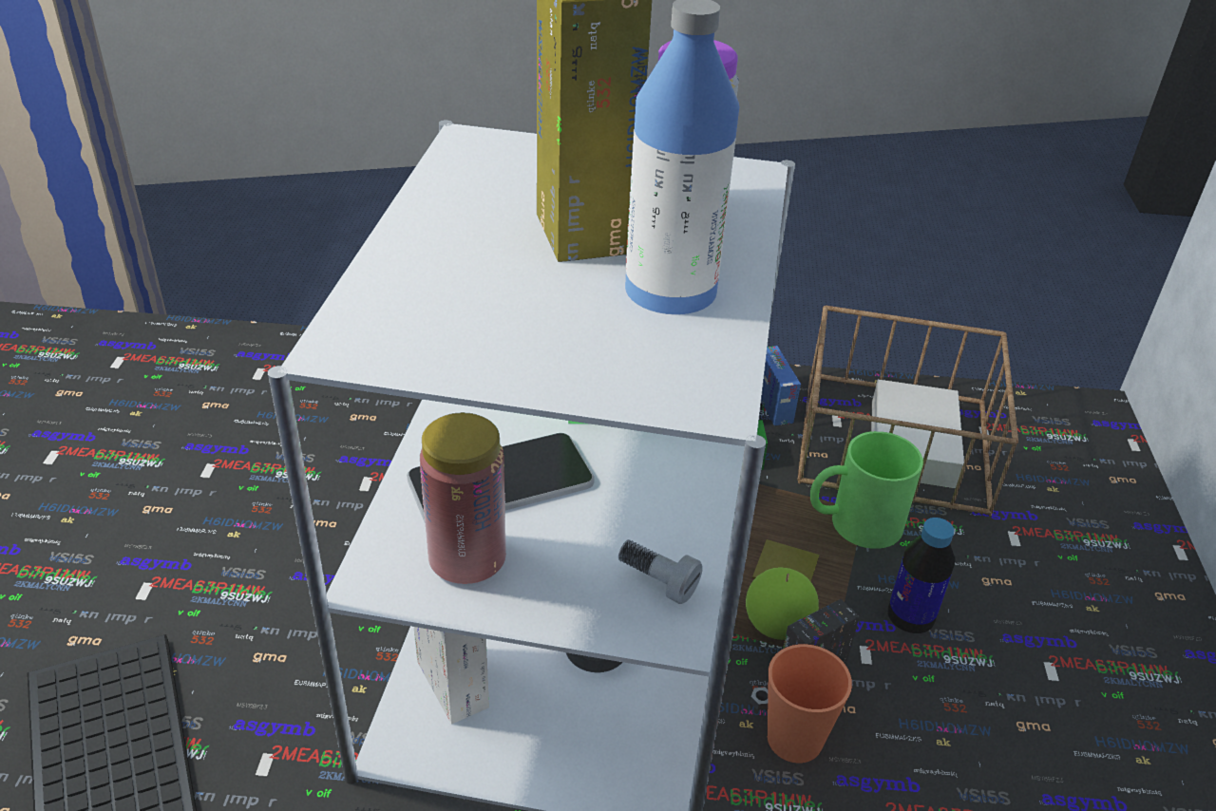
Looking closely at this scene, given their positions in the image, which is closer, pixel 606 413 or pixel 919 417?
pixel 606 413

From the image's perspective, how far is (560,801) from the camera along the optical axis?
1.025 metres

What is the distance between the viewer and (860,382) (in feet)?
5.015

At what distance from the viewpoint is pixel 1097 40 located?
3907 mm

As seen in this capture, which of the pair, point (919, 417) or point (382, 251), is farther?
point (919, 417)

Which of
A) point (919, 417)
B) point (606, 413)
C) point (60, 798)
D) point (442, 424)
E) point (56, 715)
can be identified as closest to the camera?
point (606, 413)

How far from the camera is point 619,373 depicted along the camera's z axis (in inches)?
29.77

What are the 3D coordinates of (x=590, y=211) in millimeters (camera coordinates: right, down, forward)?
(-13, -145, 840)

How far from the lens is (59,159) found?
1.828m

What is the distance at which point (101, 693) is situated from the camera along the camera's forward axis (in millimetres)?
1084

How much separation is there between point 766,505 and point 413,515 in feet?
1.690

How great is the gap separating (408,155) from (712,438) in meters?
3.078

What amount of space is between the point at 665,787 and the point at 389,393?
20.06 inches

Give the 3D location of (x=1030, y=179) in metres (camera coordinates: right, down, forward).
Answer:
(1.395, -0.745, 3.724)

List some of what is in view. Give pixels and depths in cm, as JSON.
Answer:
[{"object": "cup", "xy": [806, 688], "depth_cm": 108.7}, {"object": "bottle", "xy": [922, 577], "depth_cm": 114.9}]

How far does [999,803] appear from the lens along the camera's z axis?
1.047 m

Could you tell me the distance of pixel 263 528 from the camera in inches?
50.46

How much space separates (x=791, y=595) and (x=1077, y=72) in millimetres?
3464
